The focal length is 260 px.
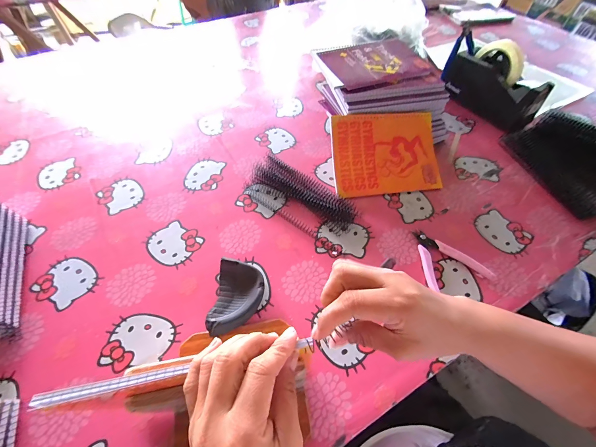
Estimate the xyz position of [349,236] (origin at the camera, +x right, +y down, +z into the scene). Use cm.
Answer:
(8.4, 2.1, 43.0)

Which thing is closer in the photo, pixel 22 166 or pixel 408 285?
pixel 408 285

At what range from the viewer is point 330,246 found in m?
0.418

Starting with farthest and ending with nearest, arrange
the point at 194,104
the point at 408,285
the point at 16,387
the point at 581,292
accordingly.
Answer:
1. the point at 581,292
2. the point at 194,104
3. the point at 16,387
4. the point at 408,285

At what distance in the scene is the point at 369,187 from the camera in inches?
18.75

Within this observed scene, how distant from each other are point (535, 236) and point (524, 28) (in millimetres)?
891

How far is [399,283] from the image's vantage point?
186 millimetres

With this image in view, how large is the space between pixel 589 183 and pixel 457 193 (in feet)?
0.896

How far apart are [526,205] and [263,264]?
48.1 cm

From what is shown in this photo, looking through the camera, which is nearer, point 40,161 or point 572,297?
point 40,161

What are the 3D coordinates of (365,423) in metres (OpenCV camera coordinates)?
(0.076, 0.225, 0.295)

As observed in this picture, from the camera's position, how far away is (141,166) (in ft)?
1.712

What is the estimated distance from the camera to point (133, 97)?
2.258 ft

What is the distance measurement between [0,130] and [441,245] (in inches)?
37.51

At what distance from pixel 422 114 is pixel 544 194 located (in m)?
0.267

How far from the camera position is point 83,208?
0.461 m

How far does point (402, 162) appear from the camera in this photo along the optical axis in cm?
48.8

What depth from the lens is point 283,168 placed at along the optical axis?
0.502 metres

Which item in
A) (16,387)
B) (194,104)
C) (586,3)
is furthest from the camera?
(586,3)

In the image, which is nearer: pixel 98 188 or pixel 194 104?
pixel 98 188

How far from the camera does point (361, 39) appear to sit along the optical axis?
0.710 metres

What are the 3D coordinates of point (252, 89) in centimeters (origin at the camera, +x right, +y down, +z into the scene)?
(-11.8, -34.9, 68.3)

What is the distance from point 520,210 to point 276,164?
1.465ft
